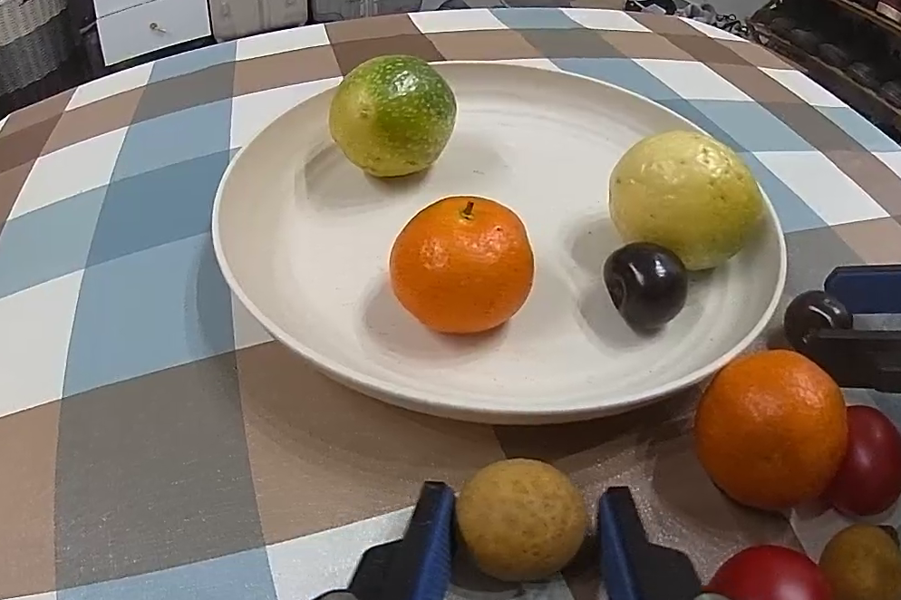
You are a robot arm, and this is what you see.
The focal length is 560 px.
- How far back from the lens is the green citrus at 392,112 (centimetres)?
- The camera is 19.8 cm from the green citrus at 392,112.
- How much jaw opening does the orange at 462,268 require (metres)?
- Looks like 0.045 m.
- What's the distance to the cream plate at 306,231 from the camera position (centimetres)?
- The camera is 20.8 cm from the cream plate at 306,231.
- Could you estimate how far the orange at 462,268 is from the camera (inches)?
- Approximately 6.4 in.
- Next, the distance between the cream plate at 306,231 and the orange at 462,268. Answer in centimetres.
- About 8.7 cm, straight-line.
